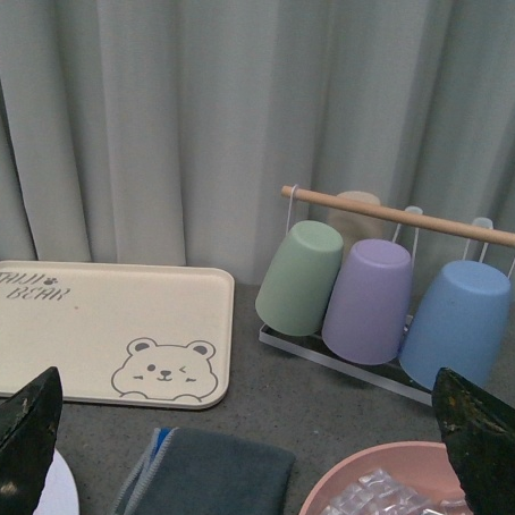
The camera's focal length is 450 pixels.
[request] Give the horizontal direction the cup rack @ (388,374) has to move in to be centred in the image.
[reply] Left
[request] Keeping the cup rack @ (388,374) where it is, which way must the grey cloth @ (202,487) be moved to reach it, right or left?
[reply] Right
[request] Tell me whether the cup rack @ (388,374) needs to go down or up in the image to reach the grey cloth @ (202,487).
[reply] Down
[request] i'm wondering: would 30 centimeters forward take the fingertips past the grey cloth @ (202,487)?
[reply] Yes
